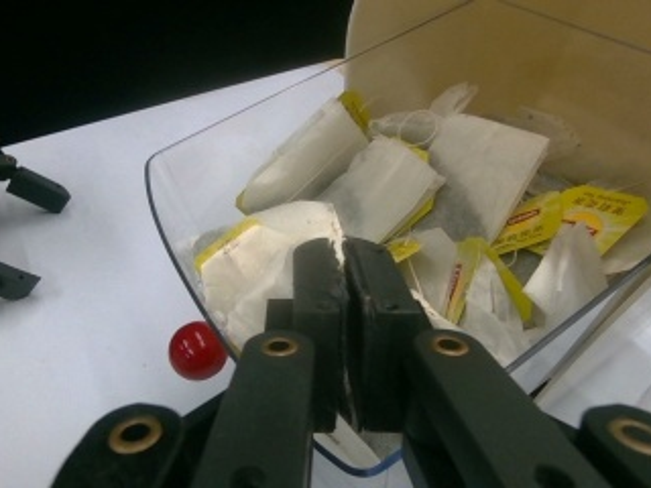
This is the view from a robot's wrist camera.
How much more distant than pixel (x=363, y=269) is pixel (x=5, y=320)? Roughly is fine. 170 millimetres.
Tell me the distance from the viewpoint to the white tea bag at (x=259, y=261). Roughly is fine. 145 millimetres.
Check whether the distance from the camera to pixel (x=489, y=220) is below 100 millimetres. No.
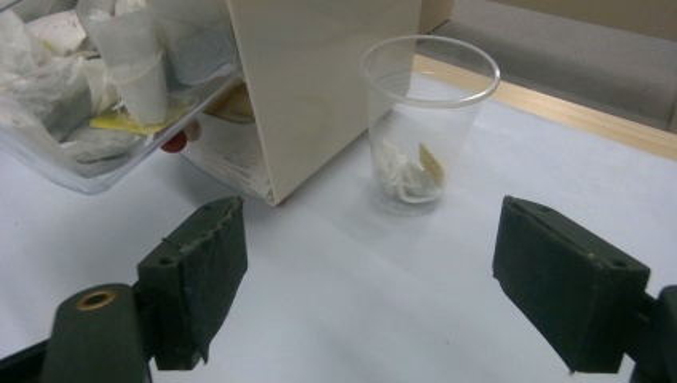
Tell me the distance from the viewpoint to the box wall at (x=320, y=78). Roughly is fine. 193 millimetres.
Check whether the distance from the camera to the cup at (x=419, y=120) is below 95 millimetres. No.
